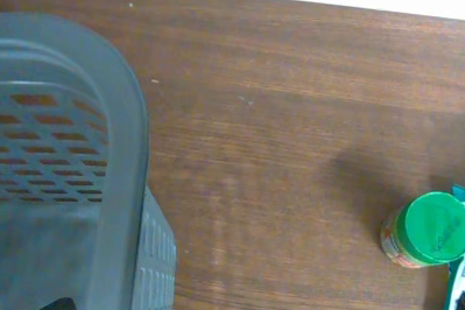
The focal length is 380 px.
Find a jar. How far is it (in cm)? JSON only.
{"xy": [427, 234], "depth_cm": 35.4}
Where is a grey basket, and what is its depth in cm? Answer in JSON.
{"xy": [30, 223], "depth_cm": 41.4}
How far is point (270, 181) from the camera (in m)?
0.453
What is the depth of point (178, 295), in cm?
41.4
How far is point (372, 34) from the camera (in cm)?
51.6
